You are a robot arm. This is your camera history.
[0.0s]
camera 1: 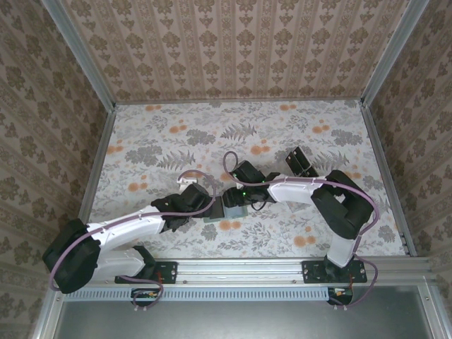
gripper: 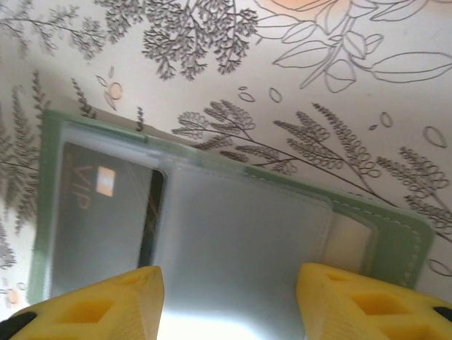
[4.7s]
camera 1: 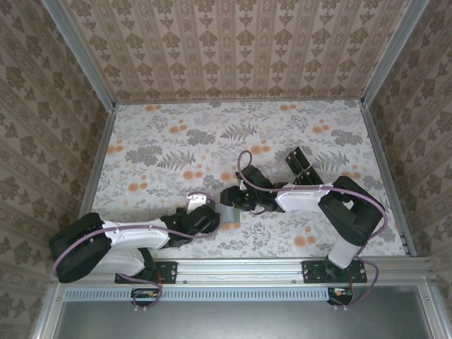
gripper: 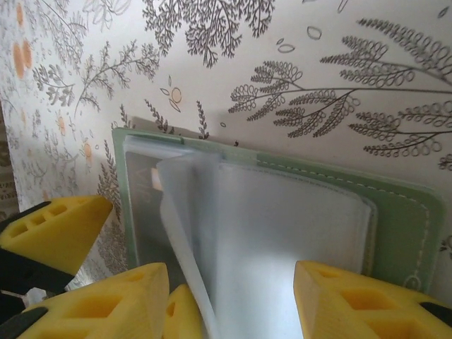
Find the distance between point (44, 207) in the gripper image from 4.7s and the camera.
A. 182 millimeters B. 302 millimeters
A.
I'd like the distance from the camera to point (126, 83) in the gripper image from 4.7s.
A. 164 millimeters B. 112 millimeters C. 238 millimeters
A.
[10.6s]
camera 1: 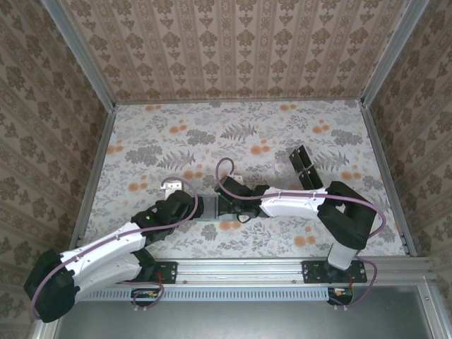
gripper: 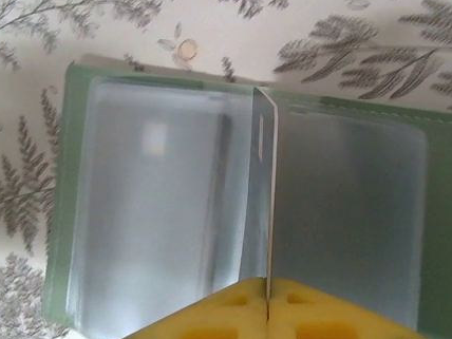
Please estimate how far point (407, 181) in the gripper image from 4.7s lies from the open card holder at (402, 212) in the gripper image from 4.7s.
9 millimeters
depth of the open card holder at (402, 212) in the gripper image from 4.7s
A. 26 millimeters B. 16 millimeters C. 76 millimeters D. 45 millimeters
C.
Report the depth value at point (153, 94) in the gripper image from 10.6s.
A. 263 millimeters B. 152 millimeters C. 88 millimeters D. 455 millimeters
B.
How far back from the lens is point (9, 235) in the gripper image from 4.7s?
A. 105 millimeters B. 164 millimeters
B.
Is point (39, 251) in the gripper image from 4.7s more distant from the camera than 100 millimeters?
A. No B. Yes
B.
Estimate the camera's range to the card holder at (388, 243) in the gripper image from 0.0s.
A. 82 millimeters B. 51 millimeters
A.
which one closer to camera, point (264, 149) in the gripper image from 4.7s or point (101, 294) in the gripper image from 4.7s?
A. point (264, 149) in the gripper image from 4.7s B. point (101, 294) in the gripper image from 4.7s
B.
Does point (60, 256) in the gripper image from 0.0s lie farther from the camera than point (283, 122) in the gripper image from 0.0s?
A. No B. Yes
B.
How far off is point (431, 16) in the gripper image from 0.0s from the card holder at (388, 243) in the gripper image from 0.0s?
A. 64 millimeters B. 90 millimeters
A.
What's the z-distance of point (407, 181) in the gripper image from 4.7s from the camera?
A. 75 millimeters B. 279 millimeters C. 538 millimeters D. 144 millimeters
A.
